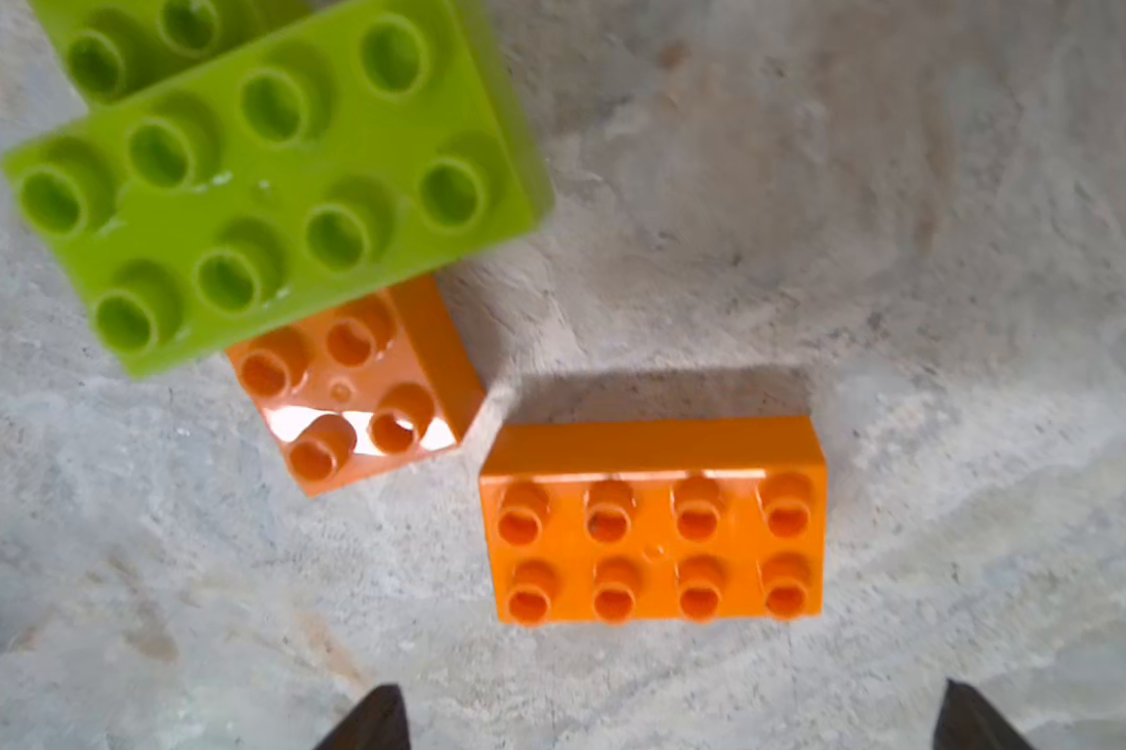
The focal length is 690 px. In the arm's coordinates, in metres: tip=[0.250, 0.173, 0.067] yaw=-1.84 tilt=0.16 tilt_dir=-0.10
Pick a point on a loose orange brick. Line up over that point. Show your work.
Loose orange brick: pixel (654, 523)
Where the gripper would land: (675, 545)
Error right in the image ≈ -0.004 m
Error up in the image ≈ 0.004 m
Image right, in the arm's axes = (cos(yaw), sin(yaw)) = (cos(-1.84), sin(-1.84)) = (-0.266, -0.964)
Image up, in the arm's axes = (-sin(yaw), cos(yaw)) = (0.964, -0.266)
Move = error right × image right + error up × image up = -0.004 × (-0.266, -0.964) + 0.004 × (0.964, -0.266) = (0.005, 0.003) m
Goal = tip + move = (0.250, 0.173) + (0.005, 0.003) = (0.255, 0.176) m
Length of the move = √(0.005² + 0.003²) = 0.006 m
Lined up to begin with (within 0.02 m)? 0.006 < 0.02, so yes
